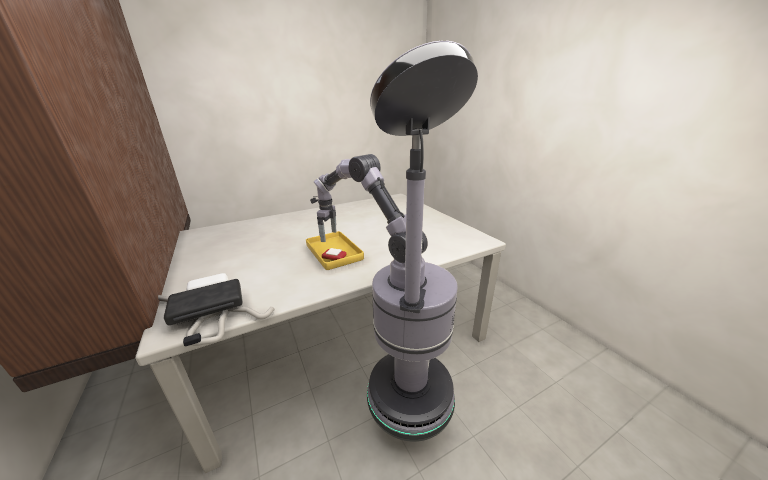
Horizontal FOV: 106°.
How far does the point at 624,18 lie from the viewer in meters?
1.488

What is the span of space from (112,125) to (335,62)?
1.864m

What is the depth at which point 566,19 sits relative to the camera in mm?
1721

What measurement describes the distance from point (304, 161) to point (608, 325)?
2702 mm

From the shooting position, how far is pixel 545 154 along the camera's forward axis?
201.2 cm

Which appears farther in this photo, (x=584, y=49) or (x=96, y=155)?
(x=584, y=49)

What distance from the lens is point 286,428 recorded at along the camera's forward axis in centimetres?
147.7

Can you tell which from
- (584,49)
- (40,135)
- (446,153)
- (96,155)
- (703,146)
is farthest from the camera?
(446,153)

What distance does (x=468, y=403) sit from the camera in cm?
158.3

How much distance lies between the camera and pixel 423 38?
281.5cm

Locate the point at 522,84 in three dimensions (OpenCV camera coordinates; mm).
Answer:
(983, -1104, 2052)

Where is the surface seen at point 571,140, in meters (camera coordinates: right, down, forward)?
(1.195, -0.634, 1.841)

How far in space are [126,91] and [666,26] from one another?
2.672 metres

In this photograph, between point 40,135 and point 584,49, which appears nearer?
point 40,135

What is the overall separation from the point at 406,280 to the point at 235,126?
7.142 ft

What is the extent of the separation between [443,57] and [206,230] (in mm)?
1895

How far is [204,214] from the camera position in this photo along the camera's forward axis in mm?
2504

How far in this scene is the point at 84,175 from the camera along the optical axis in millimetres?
867

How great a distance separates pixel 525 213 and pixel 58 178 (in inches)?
97.94

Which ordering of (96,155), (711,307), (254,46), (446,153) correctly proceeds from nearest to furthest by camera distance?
(96,155) → (711,307) → (254,46) → (446,153)

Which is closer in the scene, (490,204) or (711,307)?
(711,307)

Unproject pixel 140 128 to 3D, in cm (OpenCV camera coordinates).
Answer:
(-133.4, -61.1, 158.3)

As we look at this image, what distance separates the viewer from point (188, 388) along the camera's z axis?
1.121 meters
